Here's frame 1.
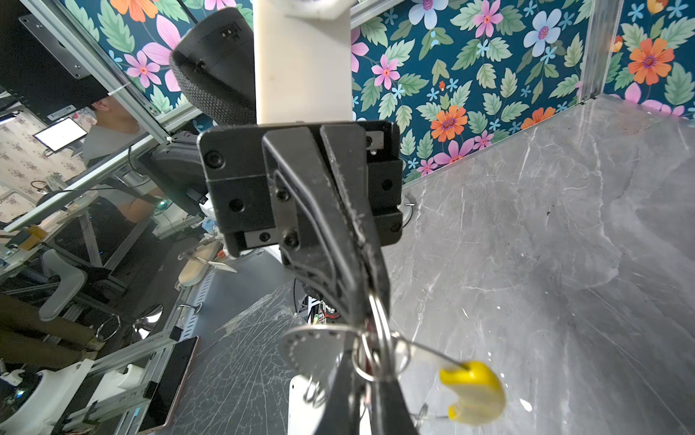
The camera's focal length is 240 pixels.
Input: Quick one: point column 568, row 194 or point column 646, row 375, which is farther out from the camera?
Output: Point column 568, row 194
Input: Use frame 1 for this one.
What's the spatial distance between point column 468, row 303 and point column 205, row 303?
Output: ~26.7 in
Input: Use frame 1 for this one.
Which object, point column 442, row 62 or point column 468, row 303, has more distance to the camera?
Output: Point column 442, row 62
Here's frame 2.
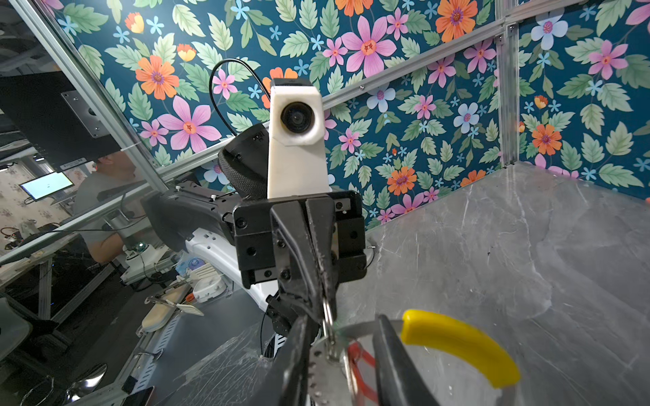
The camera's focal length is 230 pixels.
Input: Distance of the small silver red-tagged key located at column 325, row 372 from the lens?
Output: ~2.6 in
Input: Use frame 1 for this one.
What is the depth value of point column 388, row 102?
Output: ~24.6 in
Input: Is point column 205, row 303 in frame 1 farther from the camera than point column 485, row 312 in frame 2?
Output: Yep
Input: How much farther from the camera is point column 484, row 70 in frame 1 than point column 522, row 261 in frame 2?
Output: 5.8 in
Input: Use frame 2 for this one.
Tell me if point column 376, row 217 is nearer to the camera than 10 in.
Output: Nope
